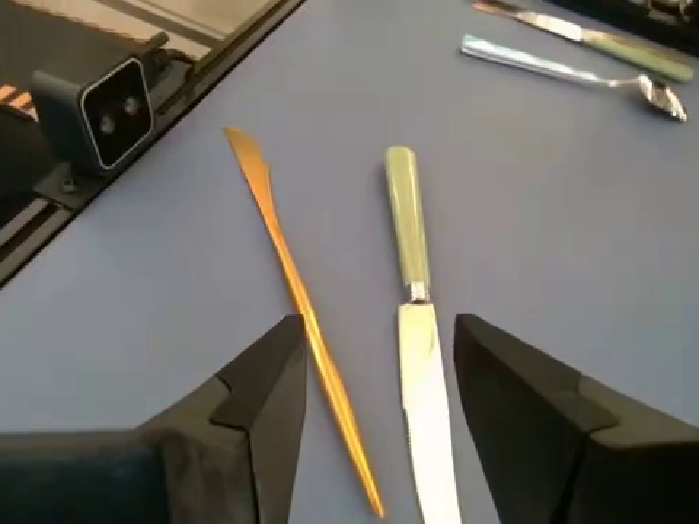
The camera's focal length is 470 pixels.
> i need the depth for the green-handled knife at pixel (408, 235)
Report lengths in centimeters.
~25.4 cm.
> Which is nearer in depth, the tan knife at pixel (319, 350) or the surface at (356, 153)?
The tan knife at pixel (319, 350).
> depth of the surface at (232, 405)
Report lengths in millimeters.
~65 mm.
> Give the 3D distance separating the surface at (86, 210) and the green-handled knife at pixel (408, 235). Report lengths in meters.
~0.165 m.
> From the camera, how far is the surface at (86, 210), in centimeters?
~23.0 cm.
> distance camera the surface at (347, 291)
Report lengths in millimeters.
~234 mm.
